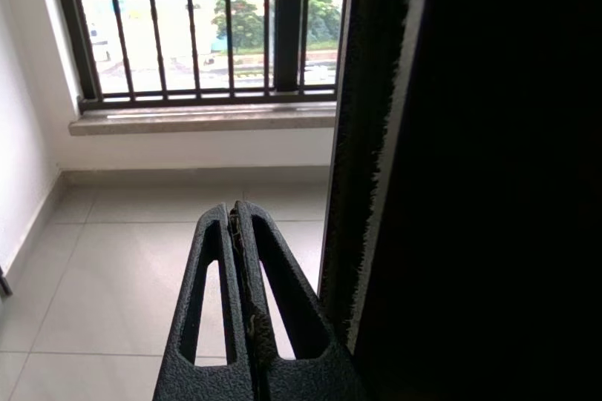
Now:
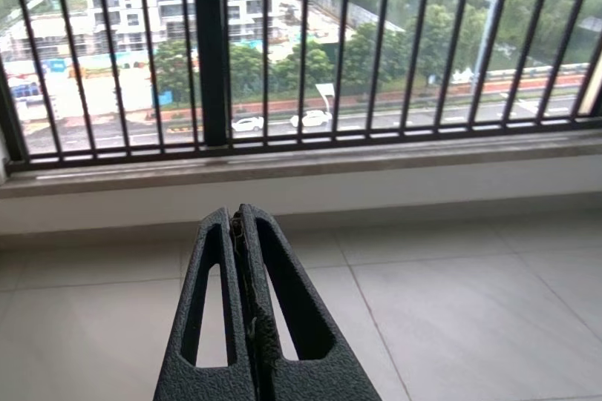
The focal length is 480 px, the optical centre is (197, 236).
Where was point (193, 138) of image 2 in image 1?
[263, 83]
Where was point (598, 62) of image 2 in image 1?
out of view
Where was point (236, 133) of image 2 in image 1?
[307, 80]
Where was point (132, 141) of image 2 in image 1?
[203, 83]
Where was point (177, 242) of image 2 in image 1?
[238, 187]
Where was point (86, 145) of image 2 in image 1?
[157, 86]
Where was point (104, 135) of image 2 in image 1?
[175, 77]
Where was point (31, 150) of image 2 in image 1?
[104, 89]
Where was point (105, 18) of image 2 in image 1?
out of view
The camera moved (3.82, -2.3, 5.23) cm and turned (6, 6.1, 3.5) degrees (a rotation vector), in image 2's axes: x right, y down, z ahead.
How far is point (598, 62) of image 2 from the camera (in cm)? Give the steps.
In image 1: out of view, so can't triangulate
Depth by eye ≈ 167.7 cm
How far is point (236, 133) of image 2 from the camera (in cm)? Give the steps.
In image 1: (307, 80)
Lens distortion: small
Corrected for the turn = (307, 80) rotated by (-6, -6.1, -3.5) degrees = (244, 132)
Parallax in x = 244 − 236 = 8 px, too small to triangulate
Depth by eye ≈ 175.4 cm
